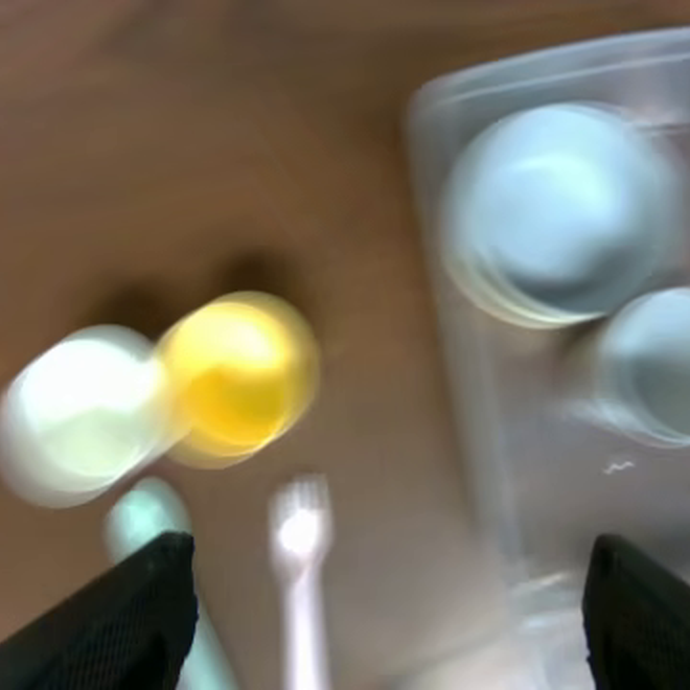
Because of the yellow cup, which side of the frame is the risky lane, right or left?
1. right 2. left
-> 2. left
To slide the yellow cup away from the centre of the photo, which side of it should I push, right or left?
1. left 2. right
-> 2. right
